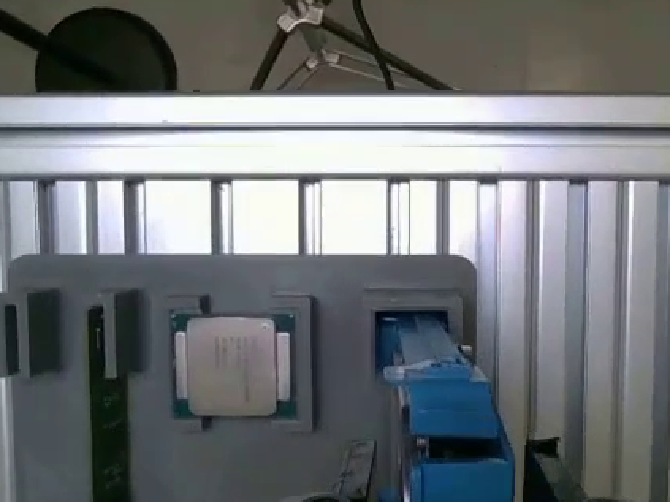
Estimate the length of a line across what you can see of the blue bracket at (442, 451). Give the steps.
Physical size ≈ 2.1 cm
Opposite edges: (407, 456), (508, 443)
Size in pixels = √((508 − 407)² + (456 − 443)²) = 102 px
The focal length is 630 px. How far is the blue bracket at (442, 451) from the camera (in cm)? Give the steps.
Distance from the camera = focal length × physical size / size in pixels = 630 × 2.1 / 102 = 13.0 cm
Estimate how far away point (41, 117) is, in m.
0.28
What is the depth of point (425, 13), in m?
1.08
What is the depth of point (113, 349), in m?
0.25
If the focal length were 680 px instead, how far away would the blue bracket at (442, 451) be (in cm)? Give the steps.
Distance from the camera = focal length × physical size / size in pixels = 680 × 2.1 / 102 = 14.0 cm
